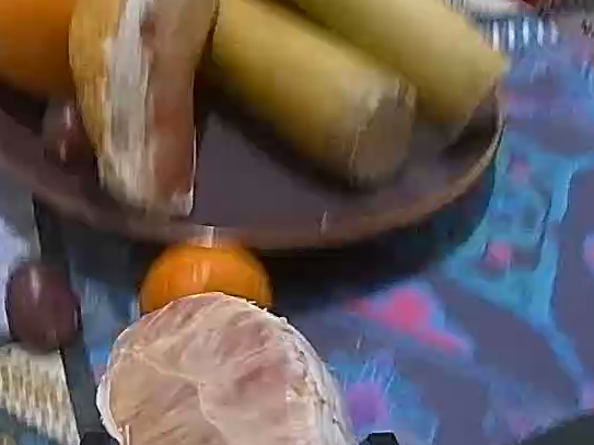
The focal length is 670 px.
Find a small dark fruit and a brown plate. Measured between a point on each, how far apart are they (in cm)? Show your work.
Small dark fruit: at (43, 314), depth ≈ 17.2 cm
Brown plate: at (255, 196), depth ≈ 20.6 cm
Difference in the image plane ≈ 6.6 cm
Depth difference = 20.6 − 17.2 = 3.4 cm
Total distance = √(difference in the image plane² + depth difference²) = √(6.6² + 3.4²) = 7.4 cm
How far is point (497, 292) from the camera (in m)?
0.20
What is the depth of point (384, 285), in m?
0.20
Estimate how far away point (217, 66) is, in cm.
22.2
